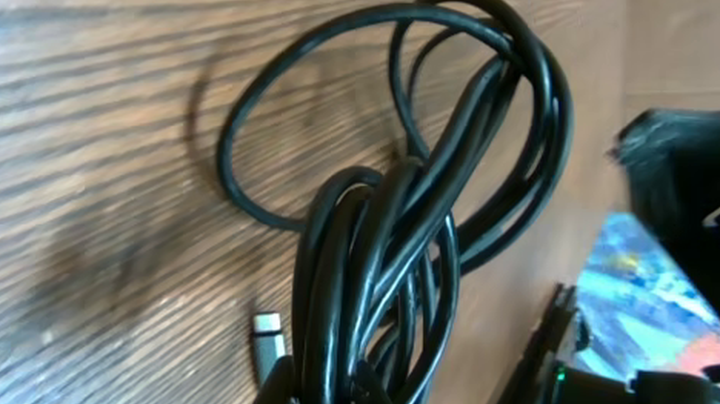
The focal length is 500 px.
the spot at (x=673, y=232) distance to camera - 22.0 cm
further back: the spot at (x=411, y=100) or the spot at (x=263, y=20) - The spot at (x=411, y=100)
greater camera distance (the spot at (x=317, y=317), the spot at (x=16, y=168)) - The spot at (x=16, y=168)
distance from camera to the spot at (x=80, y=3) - 11.4 cm
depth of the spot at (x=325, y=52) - 19.3 cm
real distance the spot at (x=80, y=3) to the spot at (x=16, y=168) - 4.2 cm
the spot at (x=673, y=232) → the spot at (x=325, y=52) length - 16.5 cm
